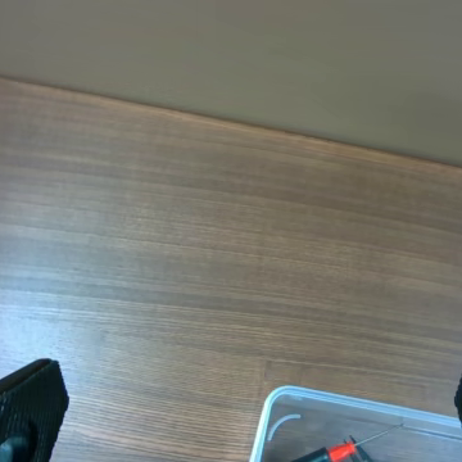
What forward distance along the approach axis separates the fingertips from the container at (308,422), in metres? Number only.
0.212

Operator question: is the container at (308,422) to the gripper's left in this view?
no

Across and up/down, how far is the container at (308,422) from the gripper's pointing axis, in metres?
0.043 right; 0.274 down

